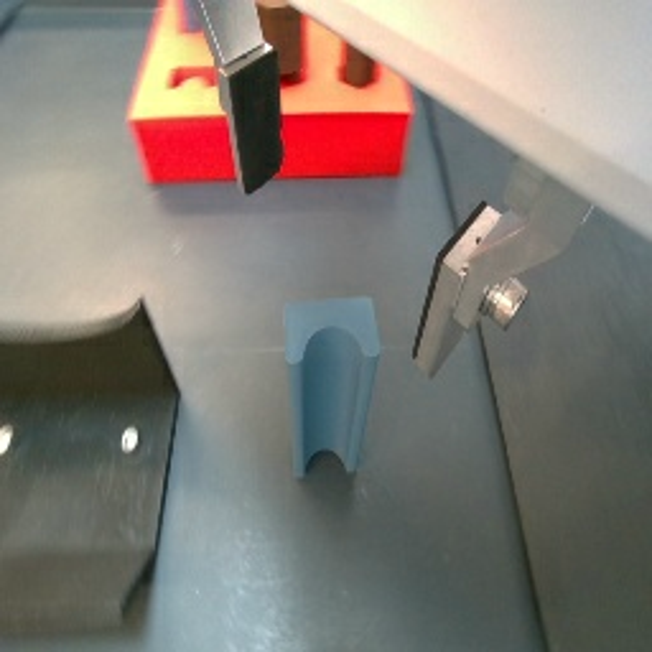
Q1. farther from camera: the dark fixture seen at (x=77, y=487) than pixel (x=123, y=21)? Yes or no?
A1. No

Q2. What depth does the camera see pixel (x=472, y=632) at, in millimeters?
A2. 206 mm

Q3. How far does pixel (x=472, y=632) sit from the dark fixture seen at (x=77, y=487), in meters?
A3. 0.227 m

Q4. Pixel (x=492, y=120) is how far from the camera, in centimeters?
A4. 7.1 cm

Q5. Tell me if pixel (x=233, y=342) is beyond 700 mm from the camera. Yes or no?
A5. No

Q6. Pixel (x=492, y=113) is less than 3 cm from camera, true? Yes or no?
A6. No

